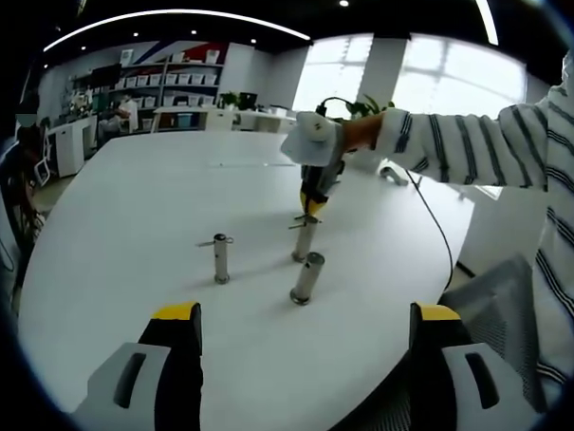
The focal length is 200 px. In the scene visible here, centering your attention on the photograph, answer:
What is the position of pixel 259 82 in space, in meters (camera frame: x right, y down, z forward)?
(-0.835, -3.710, 4.685)

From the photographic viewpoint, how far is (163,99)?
3.546 meters

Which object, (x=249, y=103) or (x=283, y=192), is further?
(x=249, y=103)

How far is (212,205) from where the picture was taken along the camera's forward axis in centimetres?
35.4

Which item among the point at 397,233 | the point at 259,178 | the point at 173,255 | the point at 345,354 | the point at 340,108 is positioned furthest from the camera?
the point at 340,108

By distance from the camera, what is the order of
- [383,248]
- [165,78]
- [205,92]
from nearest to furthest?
1. [383,248]
2. [165,78]
3. [205,92]

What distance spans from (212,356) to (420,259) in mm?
391

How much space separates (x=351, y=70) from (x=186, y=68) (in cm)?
385.3

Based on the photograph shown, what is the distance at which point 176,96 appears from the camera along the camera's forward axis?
369.7cm

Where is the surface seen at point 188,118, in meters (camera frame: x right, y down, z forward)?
(-2.362, -2.275, 3.928)

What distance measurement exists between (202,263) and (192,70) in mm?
5446

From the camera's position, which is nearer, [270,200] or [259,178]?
[270,200]

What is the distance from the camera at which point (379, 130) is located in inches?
10.29

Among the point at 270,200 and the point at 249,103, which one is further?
the point at 249,103

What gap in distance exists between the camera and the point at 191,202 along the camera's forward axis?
1.135 feet

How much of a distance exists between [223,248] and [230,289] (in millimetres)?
55

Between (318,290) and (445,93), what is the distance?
2727mm

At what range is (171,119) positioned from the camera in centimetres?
376.5

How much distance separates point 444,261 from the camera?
34.0cm

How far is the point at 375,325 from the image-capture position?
198 mm

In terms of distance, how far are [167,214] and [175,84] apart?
5080mm

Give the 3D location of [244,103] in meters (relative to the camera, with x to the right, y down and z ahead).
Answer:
(-0.814, -2.038, 3.230)

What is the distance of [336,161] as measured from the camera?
0.293 m
